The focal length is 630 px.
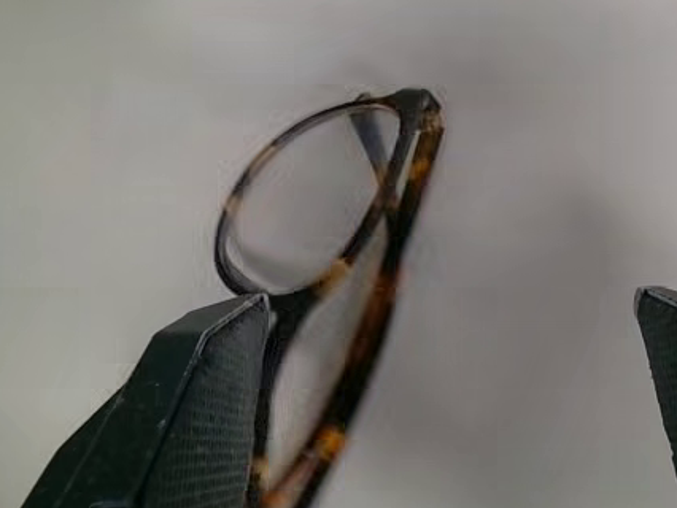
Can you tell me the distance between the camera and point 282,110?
0.165 m

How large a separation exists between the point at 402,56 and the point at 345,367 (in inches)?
3.22

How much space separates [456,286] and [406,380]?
2.5cm

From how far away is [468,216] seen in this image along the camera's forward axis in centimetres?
14.9

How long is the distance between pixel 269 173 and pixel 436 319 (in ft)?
0.184

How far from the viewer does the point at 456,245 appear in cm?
14.7

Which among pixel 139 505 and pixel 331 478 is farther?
pixel 331 478

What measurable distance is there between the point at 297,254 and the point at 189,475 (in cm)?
8.9

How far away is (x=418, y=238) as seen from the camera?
0.150 meters

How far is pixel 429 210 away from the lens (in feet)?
0.496

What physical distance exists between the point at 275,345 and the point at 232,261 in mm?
24

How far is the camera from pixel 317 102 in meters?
0.164

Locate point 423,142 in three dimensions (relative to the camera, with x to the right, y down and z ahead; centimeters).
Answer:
(2.2, -2.8, 15.6)

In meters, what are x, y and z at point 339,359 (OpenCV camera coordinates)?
(0.001, 0.024, 0.144)

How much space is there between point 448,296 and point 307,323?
0.111ft

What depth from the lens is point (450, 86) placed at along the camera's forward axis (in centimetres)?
15.9

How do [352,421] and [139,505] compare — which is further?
[352,421]

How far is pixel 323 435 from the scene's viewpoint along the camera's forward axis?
0.139m

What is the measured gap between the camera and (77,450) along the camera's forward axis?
2.54 inches

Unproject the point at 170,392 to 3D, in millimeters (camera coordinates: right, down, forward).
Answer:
(-18, 15, 69)
